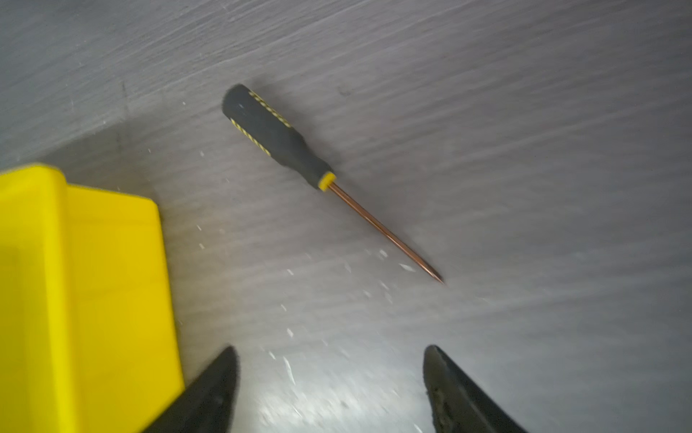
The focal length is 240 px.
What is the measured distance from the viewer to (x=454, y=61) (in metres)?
0.165

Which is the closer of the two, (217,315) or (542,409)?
(542,409)

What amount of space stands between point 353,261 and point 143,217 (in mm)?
169

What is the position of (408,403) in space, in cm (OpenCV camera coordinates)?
(4.8, 11.4, 15.8)

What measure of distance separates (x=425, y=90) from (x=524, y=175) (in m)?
0.082

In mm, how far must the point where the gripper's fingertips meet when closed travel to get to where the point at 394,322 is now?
81

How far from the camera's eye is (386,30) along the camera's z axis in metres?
0.176

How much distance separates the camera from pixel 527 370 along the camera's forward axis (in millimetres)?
145

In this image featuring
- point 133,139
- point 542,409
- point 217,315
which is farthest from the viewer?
point 133,139

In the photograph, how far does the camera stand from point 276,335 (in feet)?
0.592

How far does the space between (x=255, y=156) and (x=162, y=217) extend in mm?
98

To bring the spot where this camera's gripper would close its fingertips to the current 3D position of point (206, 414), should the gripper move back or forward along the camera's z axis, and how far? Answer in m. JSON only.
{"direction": "back", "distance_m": 0.022}

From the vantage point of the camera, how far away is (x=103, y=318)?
150 millimetres

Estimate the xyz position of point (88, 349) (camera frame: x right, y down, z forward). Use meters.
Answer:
(-0.141, 0.071, 0.139)

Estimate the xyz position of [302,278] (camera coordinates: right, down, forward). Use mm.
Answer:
(-24, 42, 178)

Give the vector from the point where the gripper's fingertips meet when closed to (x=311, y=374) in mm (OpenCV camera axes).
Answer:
(-16, 55, 79)

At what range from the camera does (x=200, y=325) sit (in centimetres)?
19.5

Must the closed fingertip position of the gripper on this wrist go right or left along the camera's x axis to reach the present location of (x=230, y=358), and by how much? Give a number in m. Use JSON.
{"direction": "left", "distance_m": 0.037}

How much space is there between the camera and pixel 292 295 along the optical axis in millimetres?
179

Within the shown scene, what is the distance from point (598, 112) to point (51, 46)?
481mm

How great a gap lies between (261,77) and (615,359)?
288mm

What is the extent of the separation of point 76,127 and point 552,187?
0.404 metres

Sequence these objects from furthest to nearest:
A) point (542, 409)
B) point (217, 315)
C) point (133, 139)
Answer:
point (133, 139) → point (217, 315) → point (542, 409)

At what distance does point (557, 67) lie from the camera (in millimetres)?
153

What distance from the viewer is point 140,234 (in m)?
0.187

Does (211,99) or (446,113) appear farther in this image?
(211,99)

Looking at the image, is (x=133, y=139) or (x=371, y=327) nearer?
(x=371, y=327)
